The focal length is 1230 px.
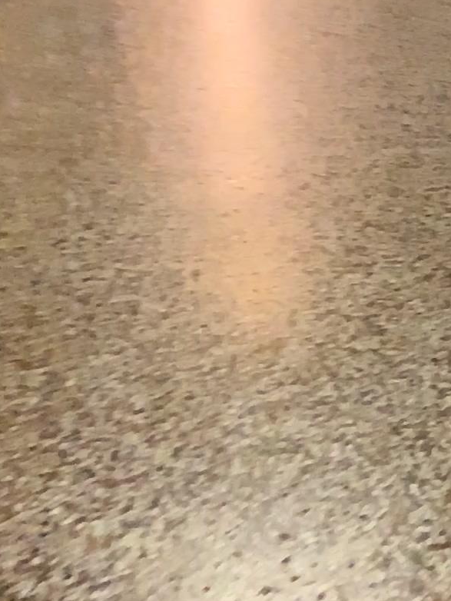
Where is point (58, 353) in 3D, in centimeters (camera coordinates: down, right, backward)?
(11, -36, -268)

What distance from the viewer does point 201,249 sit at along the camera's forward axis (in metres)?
3.11

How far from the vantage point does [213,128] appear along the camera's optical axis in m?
3.87

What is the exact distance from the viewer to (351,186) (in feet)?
11.3

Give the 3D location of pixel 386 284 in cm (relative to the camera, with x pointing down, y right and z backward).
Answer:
(-4, 38, -291)

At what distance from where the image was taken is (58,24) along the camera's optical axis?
487 cm

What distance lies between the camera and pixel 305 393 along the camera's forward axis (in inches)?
98.7

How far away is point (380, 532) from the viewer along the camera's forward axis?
2.11 m

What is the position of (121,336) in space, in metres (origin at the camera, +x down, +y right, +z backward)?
(0.08, -0.23, -2.73)

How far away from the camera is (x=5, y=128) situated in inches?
154

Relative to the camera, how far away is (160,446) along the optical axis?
7.74 ft

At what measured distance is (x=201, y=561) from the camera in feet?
6.75
